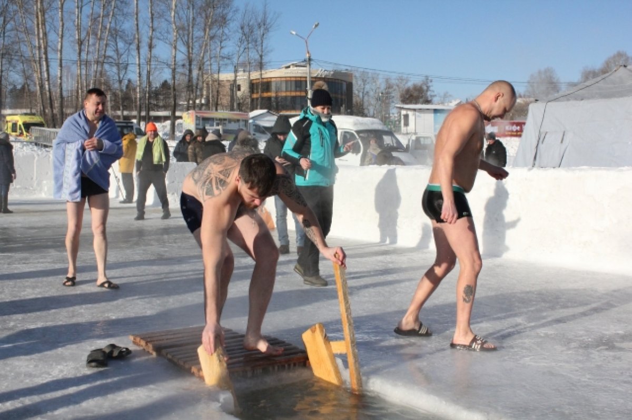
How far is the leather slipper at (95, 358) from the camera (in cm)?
413.3
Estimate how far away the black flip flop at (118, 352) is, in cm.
430.5
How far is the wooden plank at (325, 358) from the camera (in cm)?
401.2
